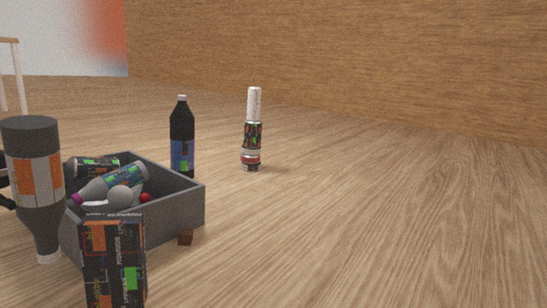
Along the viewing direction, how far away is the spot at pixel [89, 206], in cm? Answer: 72.5
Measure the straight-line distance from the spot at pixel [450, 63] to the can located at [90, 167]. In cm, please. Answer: 270.2
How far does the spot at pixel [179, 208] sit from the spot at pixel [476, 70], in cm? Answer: 261.3
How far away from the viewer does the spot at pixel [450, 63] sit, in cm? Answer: 245.1
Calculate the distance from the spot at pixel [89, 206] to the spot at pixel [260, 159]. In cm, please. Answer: 79.8
